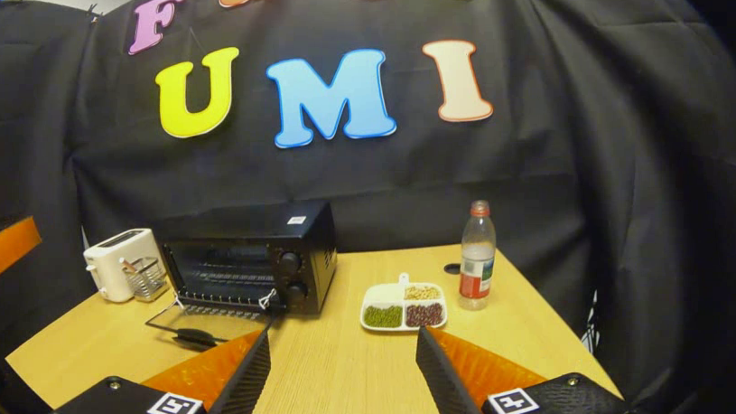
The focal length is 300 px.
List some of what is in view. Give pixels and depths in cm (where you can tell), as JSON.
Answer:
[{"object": "white toaster", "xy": [113, 267], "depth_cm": 50.1}, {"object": "black electric oven", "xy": [251, 253]}, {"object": "plastic bottle", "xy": [478, 257], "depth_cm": 45.6}, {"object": "wooden table", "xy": [355, 388], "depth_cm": 32.3}]

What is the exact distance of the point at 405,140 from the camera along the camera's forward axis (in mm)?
751

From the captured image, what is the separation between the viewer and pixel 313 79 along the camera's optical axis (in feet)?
2.374

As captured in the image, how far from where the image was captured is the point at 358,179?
2.540 feet

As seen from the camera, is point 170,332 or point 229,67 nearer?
point 170,332

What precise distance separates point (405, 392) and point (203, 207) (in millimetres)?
794

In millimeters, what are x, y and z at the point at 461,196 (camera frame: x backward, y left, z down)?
(-770, -259, -33)

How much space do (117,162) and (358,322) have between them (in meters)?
1.025

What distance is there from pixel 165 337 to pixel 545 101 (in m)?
1.177

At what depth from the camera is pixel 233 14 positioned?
0.669 meters

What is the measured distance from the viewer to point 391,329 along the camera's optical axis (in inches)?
17.48

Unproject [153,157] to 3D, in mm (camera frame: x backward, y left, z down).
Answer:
(-759, 709, -194)

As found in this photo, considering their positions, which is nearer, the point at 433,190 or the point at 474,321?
the point at 474,321

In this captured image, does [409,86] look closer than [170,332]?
No

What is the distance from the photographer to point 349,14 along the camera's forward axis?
2.238 ft

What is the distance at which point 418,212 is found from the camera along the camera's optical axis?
78.4 centimetres

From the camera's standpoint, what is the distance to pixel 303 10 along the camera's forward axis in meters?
0.677

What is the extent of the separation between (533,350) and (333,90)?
798 millimetres
